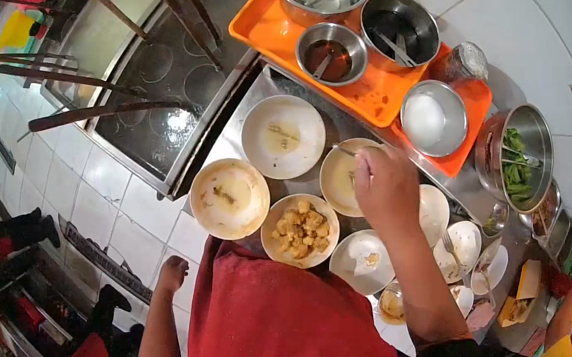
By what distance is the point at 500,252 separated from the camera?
52.2cm

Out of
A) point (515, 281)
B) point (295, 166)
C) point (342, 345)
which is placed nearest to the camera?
point (342, 345)

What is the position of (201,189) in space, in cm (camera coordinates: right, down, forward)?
(-16.9, 2.0, 49.4)

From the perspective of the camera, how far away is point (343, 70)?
0.397 m

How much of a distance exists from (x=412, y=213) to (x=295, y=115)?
0.993 ft

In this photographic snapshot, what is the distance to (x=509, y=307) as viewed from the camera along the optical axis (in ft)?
1.959

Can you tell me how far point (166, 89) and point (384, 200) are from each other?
1.707ft

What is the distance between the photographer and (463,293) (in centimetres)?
55.5

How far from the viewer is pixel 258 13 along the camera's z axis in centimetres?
40.3

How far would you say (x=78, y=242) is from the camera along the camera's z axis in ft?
4.509

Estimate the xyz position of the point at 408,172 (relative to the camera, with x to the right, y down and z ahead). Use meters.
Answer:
(0.152, -0.010, 0.295)

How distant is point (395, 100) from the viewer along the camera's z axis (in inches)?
16.56

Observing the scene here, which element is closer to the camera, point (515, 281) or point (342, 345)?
point (342, 345)

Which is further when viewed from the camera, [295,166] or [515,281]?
[515,281]

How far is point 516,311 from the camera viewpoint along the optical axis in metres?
0.586

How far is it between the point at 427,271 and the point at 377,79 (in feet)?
1.097

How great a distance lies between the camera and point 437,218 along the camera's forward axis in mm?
514

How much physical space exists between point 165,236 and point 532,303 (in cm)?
193.3

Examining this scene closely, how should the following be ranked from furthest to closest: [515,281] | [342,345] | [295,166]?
[515,281]
[295,166]
[342,345]

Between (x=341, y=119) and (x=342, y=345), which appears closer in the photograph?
(x=342, y=345)

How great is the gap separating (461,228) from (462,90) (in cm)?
35.6

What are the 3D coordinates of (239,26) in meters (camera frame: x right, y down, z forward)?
(-0.089, -0.280, 0.406)

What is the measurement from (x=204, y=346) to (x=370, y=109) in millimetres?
444
